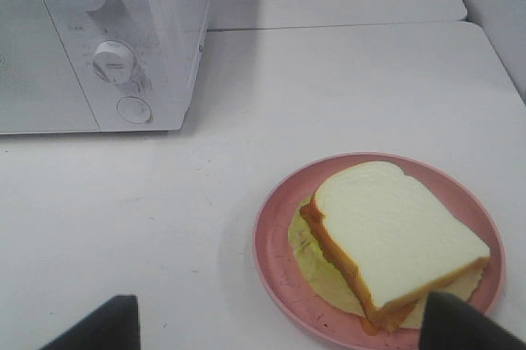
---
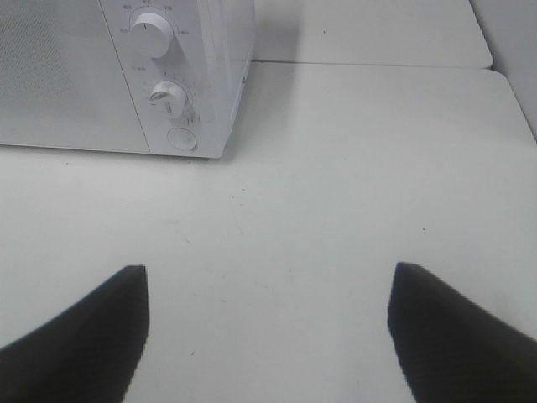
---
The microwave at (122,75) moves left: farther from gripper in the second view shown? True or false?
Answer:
true
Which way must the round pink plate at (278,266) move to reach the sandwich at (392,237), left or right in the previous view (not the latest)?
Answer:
right
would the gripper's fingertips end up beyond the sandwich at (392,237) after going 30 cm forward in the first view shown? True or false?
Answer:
true
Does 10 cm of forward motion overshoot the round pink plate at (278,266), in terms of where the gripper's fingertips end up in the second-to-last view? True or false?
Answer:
false
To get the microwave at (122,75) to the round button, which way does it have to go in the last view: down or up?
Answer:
down
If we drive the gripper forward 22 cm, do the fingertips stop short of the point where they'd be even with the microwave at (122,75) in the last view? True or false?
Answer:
true
